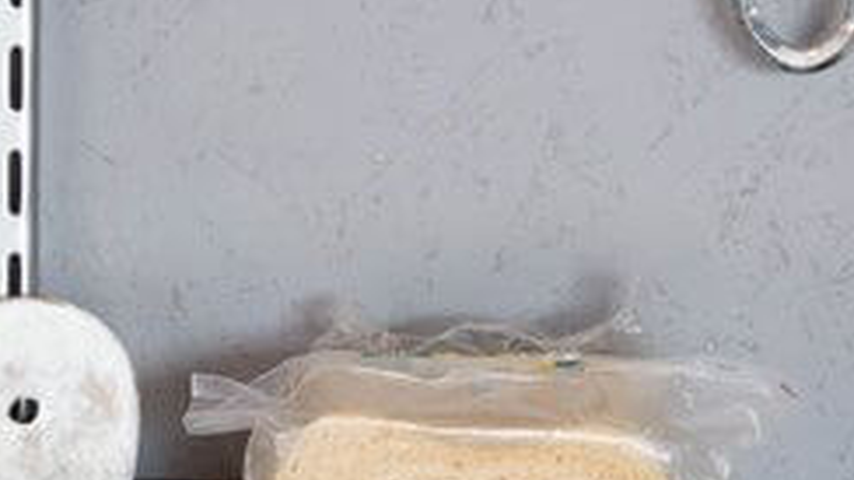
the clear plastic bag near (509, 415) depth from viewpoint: 1.58 metres
